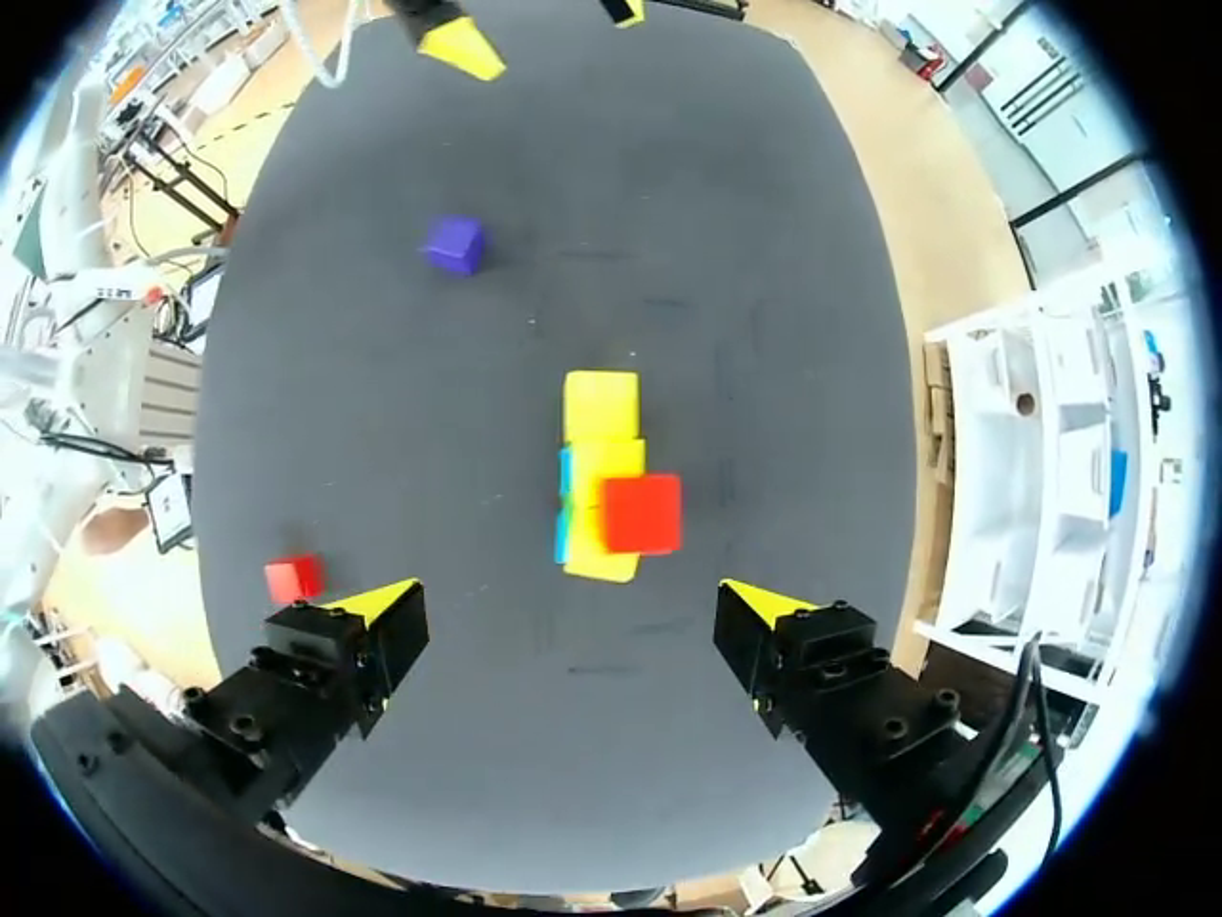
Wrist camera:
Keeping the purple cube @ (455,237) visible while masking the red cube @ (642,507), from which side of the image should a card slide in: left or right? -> Right
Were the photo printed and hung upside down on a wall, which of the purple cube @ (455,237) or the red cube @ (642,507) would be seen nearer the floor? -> The purple cube
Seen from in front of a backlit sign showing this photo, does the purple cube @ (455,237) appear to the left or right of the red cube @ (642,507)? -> Left
